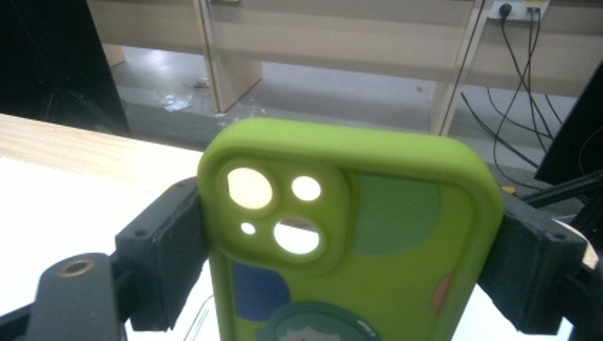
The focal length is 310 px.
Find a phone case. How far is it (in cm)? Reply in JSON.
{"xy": [353, 212], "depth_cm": 8.1}
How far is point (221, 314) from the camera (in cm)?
10.6
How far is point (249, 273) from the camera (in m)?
0.094
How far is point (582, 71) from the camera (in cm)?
116.2
